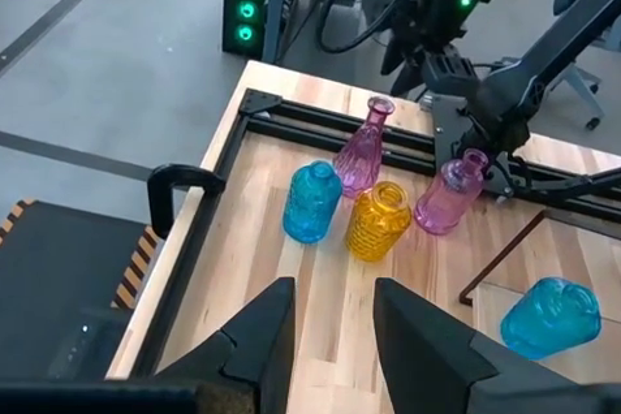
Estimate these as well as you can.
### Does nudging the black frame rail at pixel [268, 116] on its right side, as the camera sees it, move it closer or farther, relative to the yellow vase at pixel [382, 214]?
farther

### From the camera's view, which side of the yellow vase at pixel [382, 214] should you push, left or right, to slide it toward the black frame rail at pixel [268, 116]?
right

